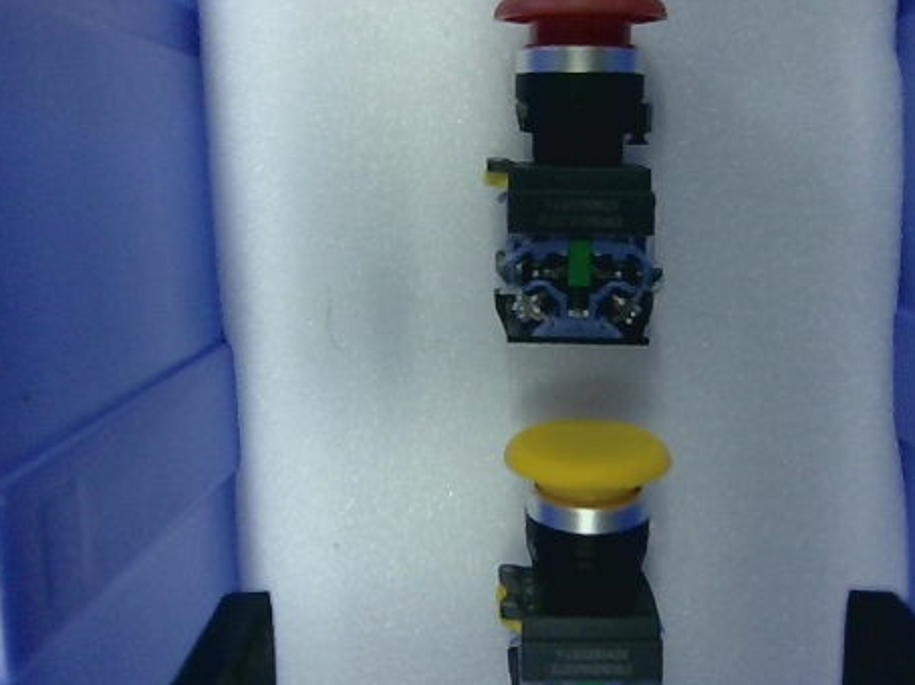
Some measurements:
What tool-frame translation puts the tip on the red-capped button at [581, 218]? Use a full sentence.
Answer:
Your fingertips get to the red-capped button at [581, 218] if you move the hand 0.006 meters right, 0.064 meters up and 0.049 meters forward.
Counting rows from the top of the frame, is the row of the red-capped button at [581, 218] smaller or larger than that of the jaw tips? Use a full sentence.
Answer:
The row number is smaller for the red-capped button at [581, 218].
